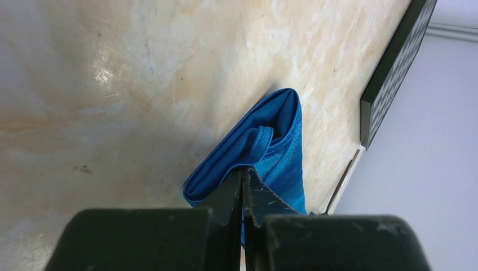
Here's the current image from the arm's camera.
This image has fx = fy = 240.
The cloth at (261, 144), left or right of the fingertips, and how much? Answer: 11 mm to the right.
